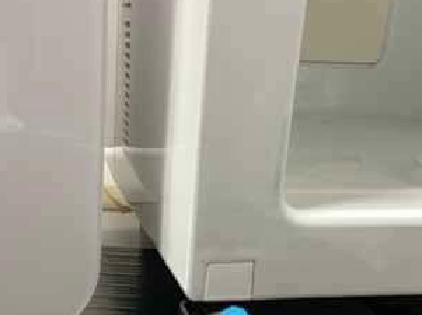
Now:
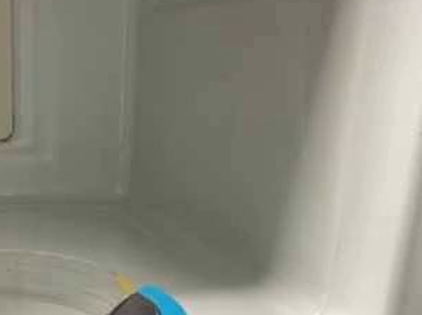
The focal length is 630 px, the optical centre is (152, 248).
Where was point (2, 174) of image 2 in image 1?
[364, 94]
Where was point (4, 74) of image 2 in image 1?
[381, 10]
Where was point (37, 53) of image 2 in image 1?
out of view
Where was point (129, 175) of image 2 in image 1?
out of view
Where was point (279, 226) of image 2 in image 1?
out of view
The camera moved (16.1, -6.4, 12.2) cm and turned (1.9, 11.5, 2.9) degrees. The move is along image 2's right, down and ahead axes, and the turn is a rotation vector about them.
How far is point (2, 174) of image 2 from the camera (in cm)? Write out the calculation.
Same point in image 1: (364, 94)
Lens distortion: small
Corrected for the turn = (364, 94) rotated by (-1.9, -11.5, -2.9) degrees = (222, 115)
Disparity in x = 222 − 2 = 220 px
Pixels from centre = 222 − 152 = 70 px
Depth = (focal length × move right − pixels from centre × move ahead) ÷ disparity = (630 × 16.1 − 70 × 12.2) ÷ 220 = (10143 − 854) ÷ 220 = 9289 ÷ 220 = 42.2 cm
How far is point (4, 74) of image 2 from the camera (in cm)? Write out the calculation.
Same point in image 1: (381, 10)
Lens distortion: small
Corrected for the turn = (381, 10) rotated by (-1.9, -11.5, -2.9) degrees = (233, 37)
Disparity in x = 233 − 4 = 229 px
Pixels from centre = 233 − 152 = 81 px
Depth = (focal length × move right − pixels from centre × move ahead) ÷ disparity = (630 × 16.1 − 81 × 12.2) ÷ 229 = (10143 − 988.2) ÷ 229 = 9154.8 ÷ 229 = 40.0 cm
